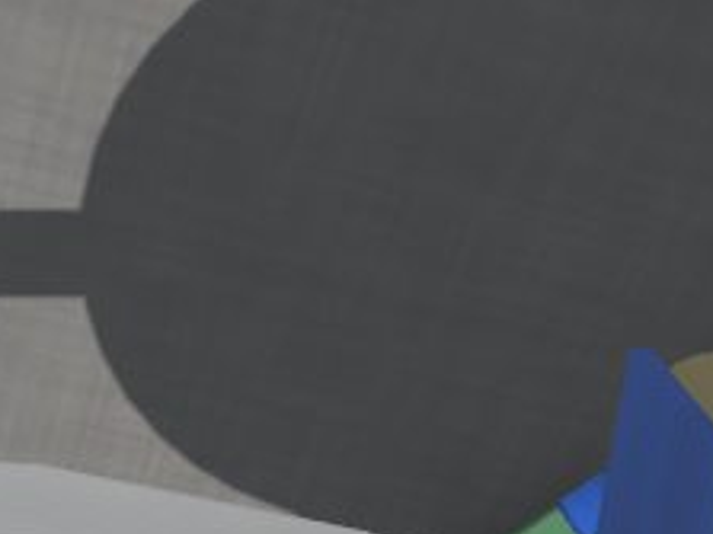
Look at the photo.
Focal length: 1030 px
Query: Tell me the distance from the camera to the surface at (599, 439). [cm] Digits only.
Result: 17.9
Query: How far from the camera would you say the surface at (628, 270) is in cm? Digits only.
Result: 16.6
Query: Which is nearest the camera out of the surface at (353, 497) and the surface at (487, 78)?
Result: surface at (487, 78)
